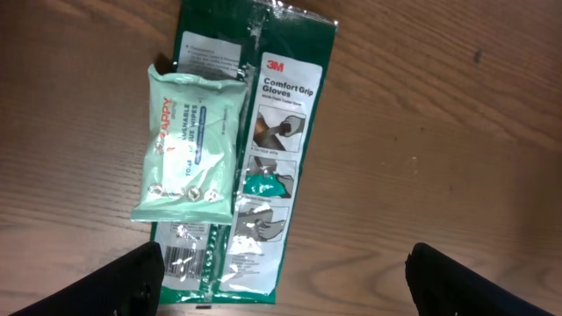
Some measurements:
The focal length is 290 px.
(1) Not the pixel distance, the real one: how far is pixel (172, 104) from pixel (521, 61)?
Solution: 416mm
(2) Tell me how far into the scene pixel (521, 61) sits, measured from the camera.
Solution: 356mm
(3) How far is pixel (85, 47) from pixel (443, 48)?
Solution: 352mm
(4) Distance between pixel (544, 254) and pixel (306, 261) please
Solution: 417mm
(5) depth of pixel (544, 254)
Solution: 457mm
